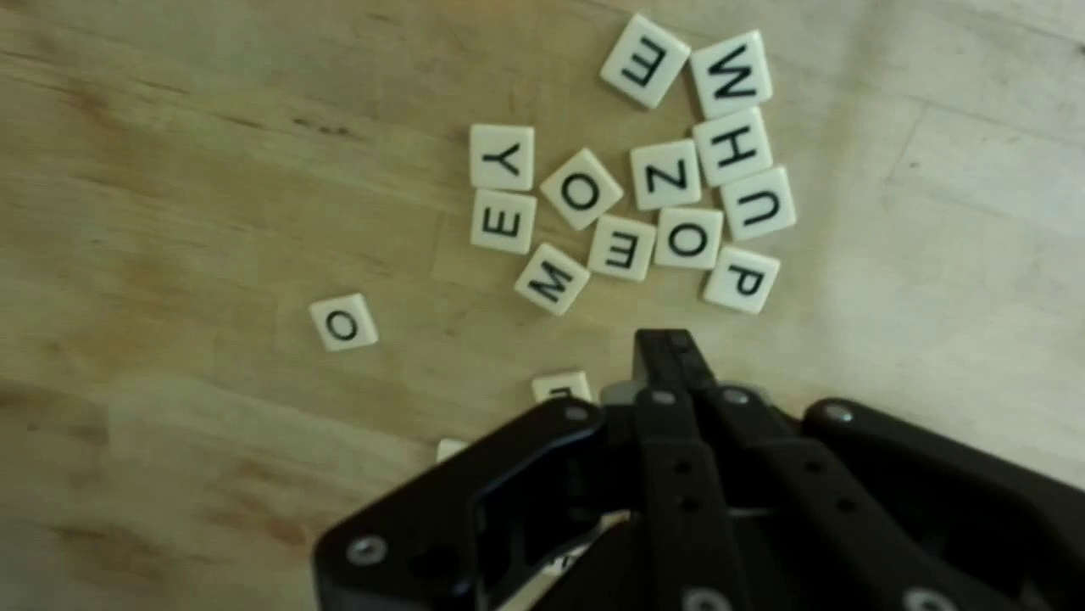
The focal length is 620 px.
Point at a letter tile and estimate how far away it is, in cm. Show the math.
Position in the image: (662, 176)
Edge pixels: (633, 179), (698, 169)
Span in the image = √((698 − 633)² + (179 − 169)²) = 66 px
True span ≈ 1.9 cm
Distance from the camera = focal length × true span ÷ span in the image = 620 × 1.9 ÷ 66 = 17.8 cm
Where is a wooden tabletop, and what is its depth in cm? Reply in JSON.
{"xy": [186, 221], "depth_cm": 20.9}
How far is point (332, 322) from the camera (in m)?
0.214
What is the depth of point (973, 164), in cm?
17.6
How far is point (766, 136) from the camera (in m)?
0.178
